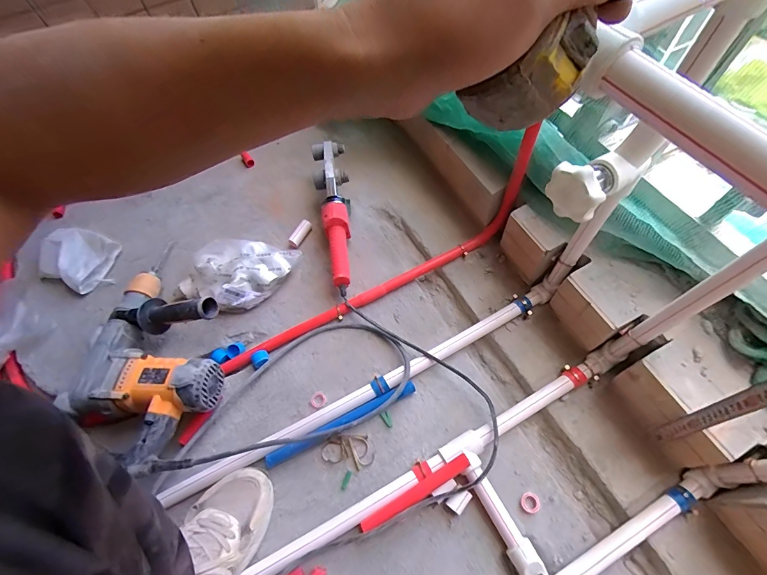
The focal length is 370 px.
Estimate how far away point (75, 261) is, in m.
0.741
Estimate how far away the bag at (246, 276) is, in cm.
73.6
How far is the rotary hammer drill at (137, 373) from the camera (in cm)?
64.8
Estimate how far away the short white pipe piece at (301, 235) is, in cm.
79.6
